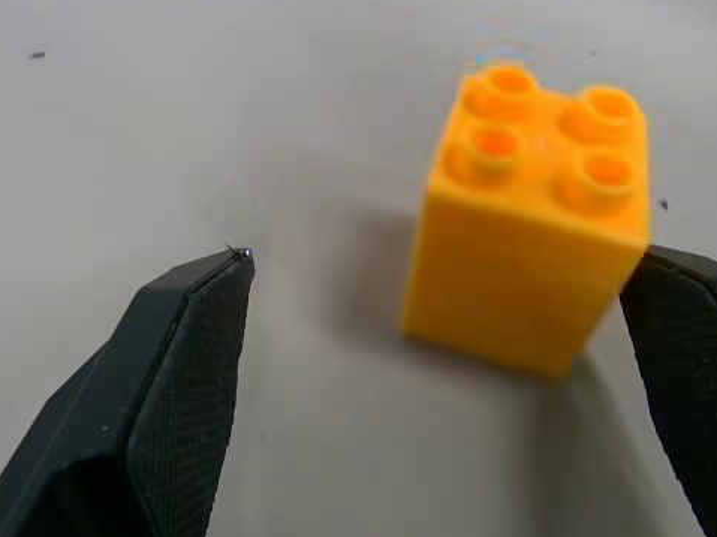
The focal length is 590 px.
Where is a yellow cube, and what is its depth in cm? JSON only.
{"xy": [535, 232], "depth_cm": 7.9}
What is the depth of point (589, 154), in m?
0.08
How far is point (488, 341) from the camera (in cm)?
9.6
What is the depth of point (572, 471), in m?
0.09
